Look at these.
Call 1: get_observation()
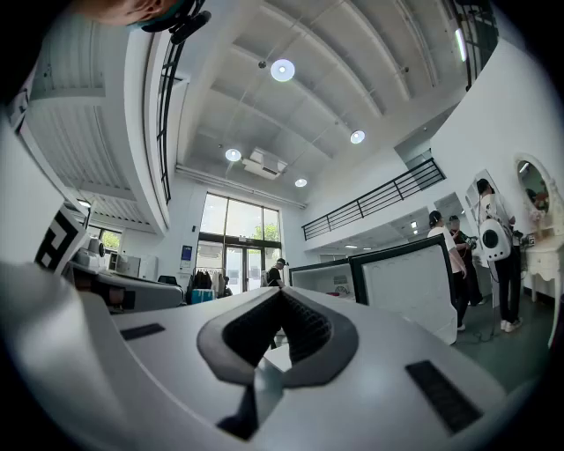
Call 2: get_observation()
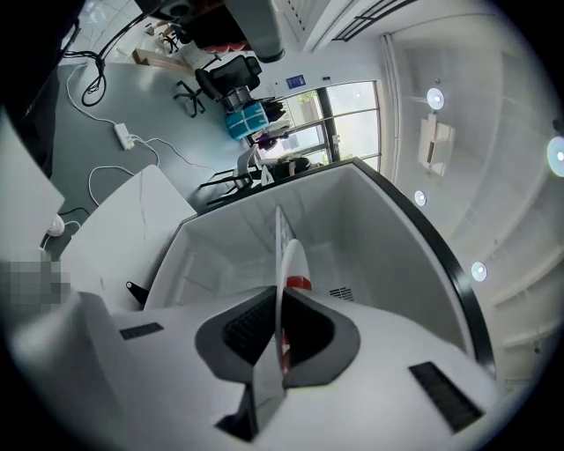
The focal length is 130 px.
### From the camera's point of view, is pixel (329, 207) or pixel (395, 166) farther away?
The farther one is pixel (395, 166).

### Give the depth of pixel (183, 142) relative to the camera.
5ft.

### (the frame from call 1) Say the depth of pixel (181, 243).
Depth: 12ft.

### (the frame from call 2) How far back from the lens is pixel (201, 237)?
1ft from the camera.

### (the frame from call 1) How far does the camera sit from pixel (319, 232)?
The camera is 19ft from pixel (319, 232).

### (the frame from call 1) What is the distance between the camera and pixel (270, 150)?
Roughly 15ft.

